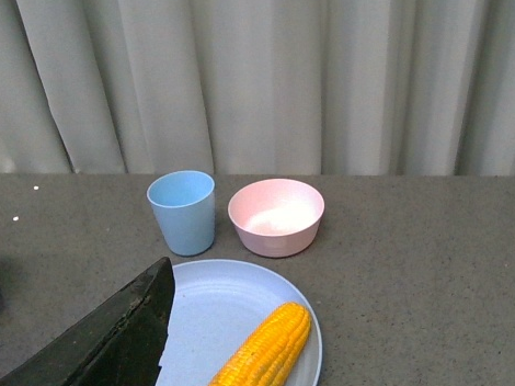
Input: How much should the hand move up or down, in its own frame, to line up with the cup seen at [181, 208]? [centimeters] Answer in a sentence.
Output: The gripper should go 21.5 centimetres down.
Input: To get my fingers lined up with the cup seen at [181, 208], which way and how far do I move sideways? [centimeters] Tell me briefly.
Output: Close to 15.4 centimetres left.
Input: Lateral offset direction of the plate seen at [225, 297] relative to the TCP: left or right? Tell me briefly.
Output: Left, I think.
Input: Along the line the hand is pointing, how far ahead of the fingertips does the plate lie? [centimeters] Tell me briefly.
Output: Still 26.2 centimetres.
